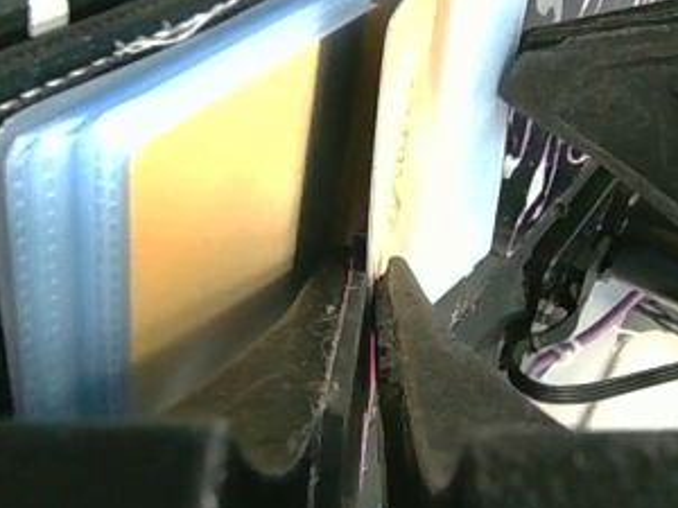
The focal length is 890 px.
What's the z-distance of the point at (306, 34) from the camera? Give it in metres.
0.115

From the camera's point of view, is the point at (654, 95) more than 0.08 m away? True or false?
True.

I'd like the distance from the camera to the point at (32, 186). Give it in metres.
0.084

